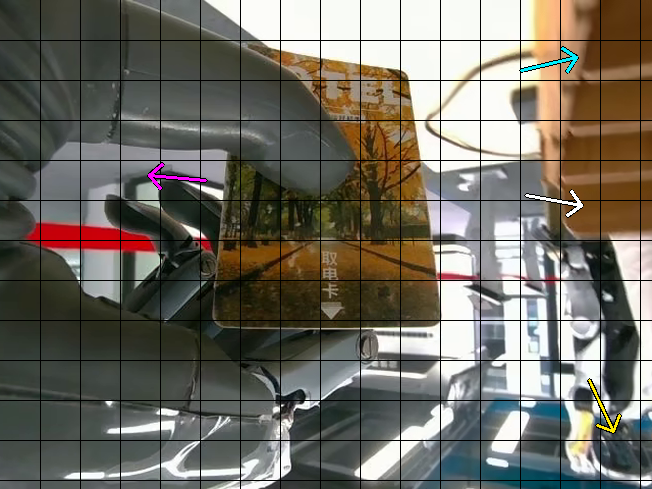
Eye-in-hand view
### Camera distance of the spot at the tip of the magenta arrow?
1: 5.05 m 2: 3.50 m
2

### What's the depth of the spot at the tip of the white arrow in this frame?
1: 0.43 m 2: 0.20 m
2

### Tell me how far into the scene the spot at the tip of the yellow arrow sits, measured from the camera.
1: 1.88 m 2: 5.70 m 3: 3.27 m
1

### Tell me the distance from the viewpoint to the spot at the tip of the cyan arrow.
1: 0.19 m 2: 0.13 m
2

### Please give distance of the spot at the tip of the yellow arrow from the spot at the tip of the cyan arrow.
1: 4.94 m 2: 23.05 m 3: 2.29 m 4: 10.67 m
3

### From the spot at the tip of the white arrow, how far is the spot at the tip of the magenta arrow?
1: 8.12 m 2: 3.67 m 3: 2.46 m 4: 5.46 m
2

